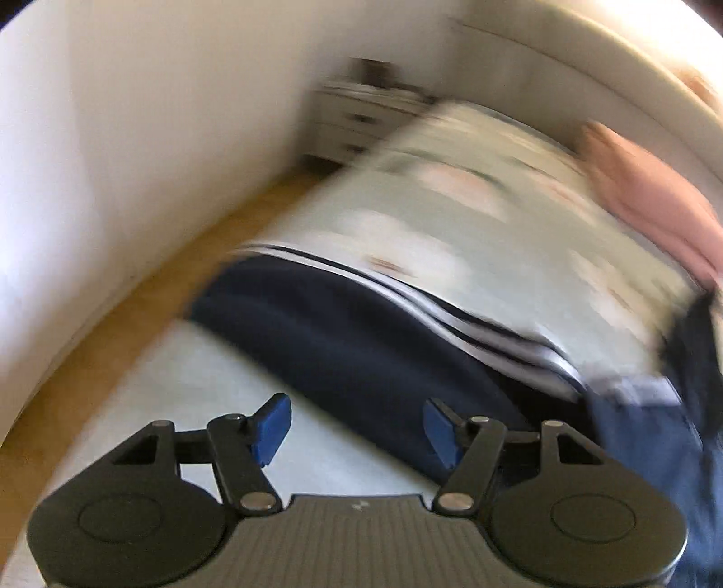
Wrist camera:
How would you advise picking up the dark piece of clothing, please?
Pinch a fold and lift gently.
The point @ <343, 343> to the spot at pixel <113, 268>, how far? Use m.
0.89
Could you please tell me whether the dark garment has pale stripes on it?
Yes, it does.
is the spot at pixel <542, 442> behind the wooden floor @ <135, 316> depth-wise
Yes or no?
no
Straight-line distance, the wooden floor @ <135, 316> to the white nightstand @ <356, 118>? Use m.
1.12
What's the spatial distance between the spot at pixel <147, 309> and the spot at pixel <542, 442>? Use m.
1.05
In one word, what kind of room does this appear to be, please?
Bedroom
